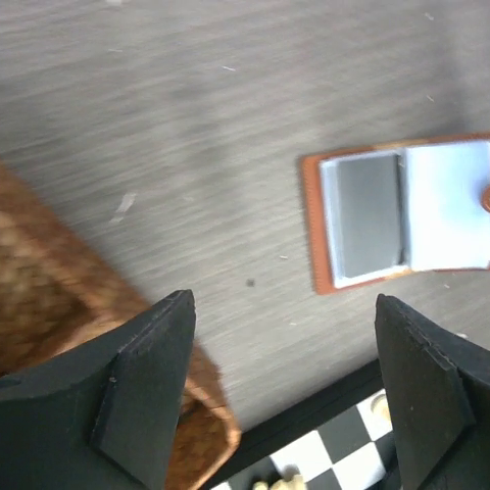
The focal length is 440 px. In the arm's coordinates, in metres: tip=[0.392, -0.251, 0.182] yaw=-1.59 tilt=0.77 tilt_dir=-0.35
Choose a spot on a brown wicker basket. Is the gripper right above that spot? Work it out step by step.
Brown wicker basket: at (25, 296)
Where the gripper would land: (212, 238)
Offset right in the picture ≈ -0.116 m
Offset up in the picture ≈ -0.031 m
Picture right, in the arm's axes = (cos(yaw), sin(yaw)) = (cos(-1.59), sin(-1.59)) = (-0.019, -1.000)
Picture up, in the arm's axes = (-sin(yaw), cos(yaw)) = (1.000, -0.019)
Move = offset right · picture right + offset up · picture up = -0.116 · (-0.019, -1.000) + (-0.031) · (1.000, -0.019) = (-0.029, 0.117) m
Goal = tip + move = (0.392, -0.251) + (-0.029, 0.117) = (0.363, -0.134) m
Length of the move = √((-0.029)² + 0.117²) = 0.121 m
Lined up (within 0.02 m)? 0.121 ≥ 0.02, so no
